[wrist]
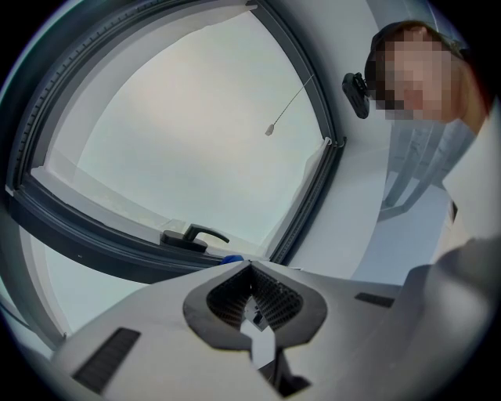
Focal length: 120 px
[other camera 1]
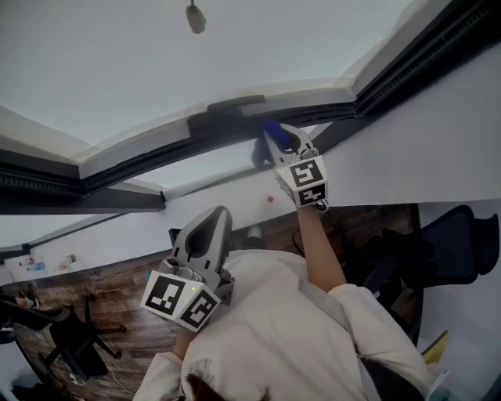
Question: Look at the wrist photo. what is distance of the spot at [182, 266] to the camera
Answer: 0.220 metres

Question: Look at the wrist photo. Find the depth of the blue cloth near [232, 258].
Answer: 0.283 metres

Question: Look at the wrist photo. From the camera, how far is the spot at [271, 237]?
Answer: 0.504 metres

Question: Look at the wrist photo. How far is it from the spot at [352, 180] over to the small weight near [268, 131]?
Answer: 0.502 metres

